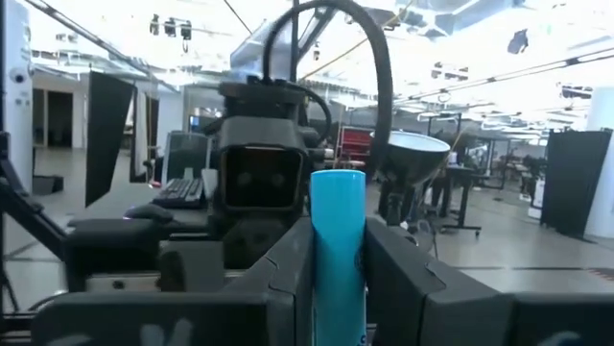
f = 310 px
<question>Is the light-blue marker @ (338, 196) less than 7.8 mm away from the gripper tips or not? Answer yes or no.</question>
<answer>no</answer>
